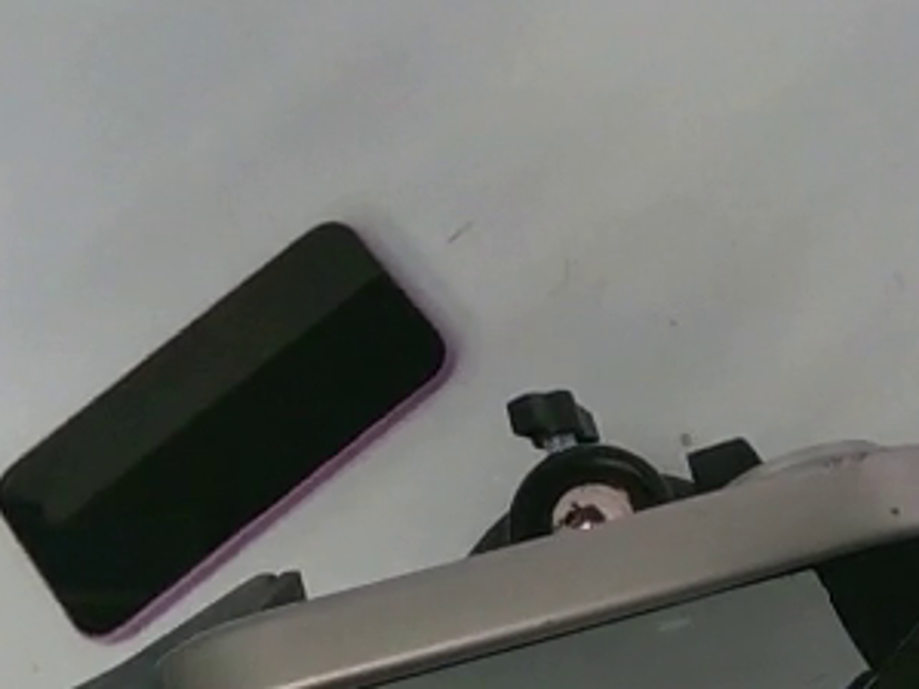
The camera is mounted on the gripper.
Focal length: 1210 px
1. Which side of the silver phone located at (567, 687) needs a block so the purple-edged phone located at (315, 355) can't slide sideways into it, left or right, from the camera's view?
left
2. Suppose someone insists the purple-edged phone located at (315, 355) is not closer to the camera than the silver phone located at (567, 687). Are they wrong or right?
right
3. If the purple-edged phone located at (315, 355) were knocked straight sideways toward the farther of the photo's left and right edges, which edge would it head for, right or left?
right
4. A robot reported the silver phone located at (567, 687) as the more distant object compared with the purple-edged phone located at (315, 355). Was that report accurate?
no
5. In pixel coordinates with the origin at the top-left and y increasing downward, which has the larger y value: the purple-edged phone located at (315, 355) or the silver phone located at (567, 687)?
the silver phone
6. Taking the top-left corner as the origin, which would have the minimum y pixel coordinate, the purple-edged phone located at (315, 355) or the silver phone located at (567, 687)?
the purple-edged phone
